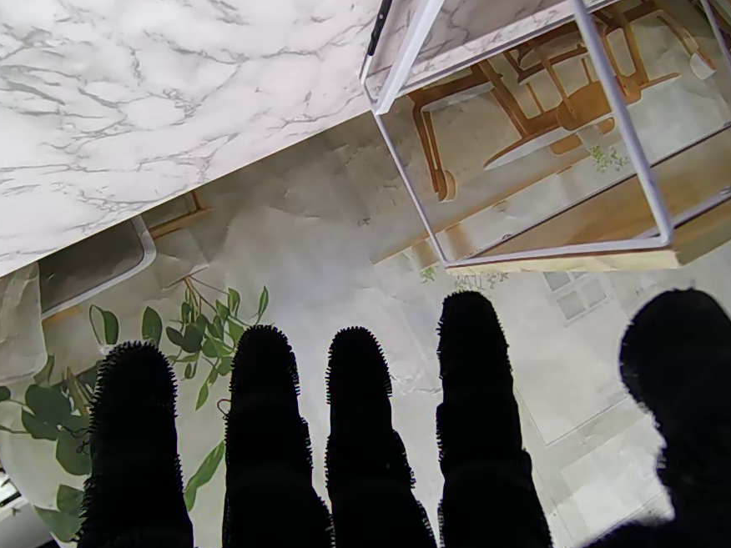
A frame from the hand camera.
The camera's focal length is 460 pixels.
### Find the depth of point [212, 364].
25.3in

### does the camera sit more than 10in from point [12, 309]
Yep

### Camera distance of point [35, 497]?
23.8in

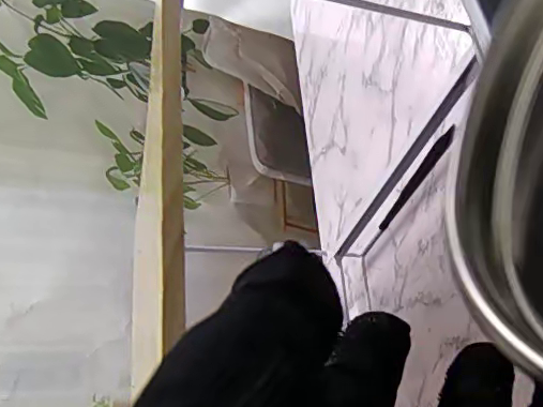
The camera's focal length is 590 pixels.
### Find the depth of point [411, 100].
17.1in

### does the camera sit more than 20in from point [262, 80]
Yep

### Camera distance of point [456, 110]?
14.3in

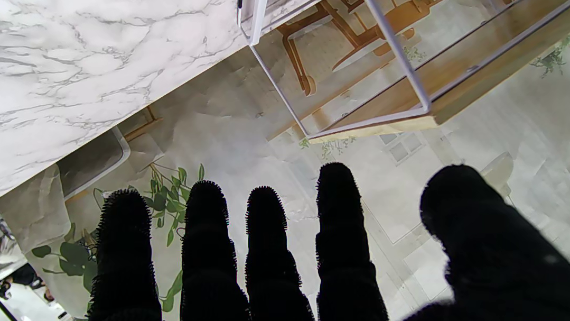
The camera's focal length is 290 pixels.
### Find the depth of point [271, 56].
26.7in

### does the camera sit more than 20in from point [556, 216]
Yep

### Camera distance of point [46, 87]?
9.7in

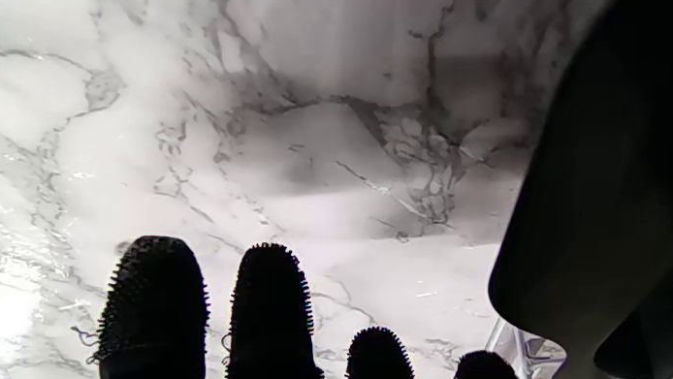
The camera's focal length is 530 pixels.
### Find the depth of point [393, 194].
7.0in

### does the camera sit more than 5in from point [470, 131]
Yep

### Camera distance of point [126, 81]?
5.6in

